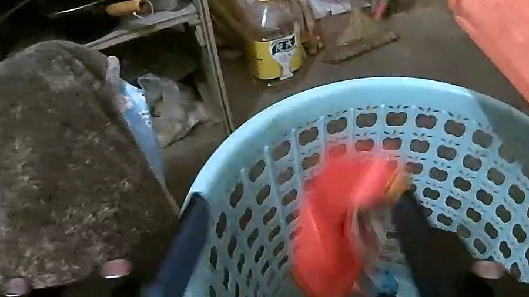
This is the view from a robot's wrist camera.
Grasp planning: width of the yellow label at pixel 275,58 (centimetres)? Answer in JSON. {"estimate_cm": 15.8}
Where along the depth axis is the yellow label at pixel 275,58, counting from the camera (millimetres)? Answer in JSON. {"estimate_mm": 1043}
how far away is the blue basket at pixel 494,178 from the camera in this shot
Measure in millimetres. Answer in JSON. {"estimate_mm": 250}
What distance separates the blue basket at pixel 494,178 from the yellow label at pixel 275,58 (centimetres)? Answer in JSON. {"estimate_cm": 84.6}
